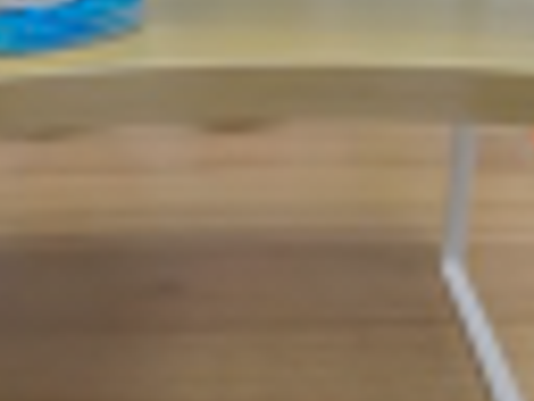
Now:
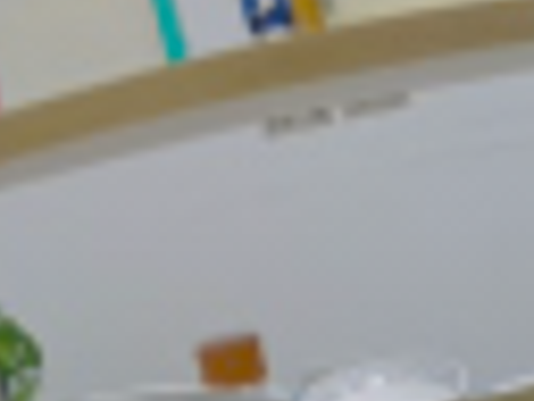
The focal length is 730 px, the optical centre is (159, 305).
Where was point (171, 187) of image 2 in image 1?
out of view
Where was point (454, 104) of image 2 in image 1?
out of view
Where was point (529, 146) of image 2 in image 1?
out of view
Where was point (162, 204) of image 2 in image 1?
out of view
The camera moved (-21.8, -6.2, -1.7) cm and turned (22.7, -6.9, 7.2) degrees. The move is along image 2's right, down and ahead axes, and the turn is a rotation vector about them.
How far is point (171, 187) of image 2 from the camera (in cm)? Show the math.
Same point in image 1: out of view, so can't triangulate
Estimated depth ≈ 200.8 cm
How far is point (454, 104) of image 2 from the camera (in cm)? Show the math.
Same point in image 1: out of view, so can't triangulate
Estimated depth ≈ 183.4 cm
